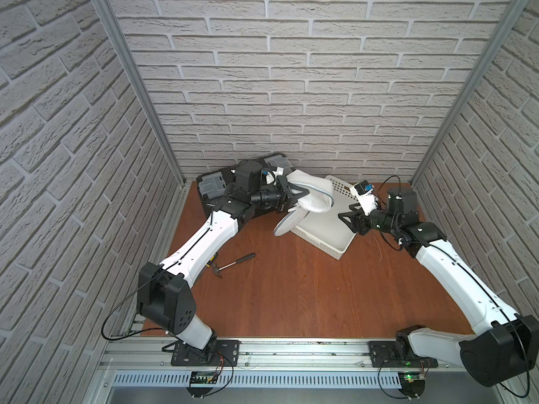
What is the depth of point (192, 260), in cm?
47.0
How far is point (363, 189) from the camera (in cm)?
65.9
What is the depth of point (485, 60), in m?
0.803
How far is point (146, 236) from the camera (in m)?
0.968
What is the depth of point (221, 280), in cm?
90.8
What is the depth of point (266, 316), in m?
0.831
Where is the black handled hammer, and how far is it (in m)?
(216, 267), 0.927 m
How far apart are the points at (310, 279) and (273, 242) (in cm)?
21.4
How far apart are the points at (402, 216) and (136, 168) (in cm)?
90.0
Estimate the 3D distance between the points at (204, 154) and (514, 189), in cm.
115.9
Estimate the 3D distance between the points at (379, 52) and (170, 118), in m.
0.827
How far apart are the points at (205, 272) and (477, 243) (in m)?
0.987
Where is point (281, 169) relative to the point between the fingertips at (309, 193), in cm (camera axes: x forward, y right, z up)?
2.6, -8.2, 7.6
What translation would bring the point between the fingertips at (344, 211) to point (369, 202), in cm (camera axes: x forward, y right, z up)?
-10.7, 4.2, 2.8
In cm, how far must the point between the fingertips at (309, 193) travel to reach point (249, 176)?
21.7
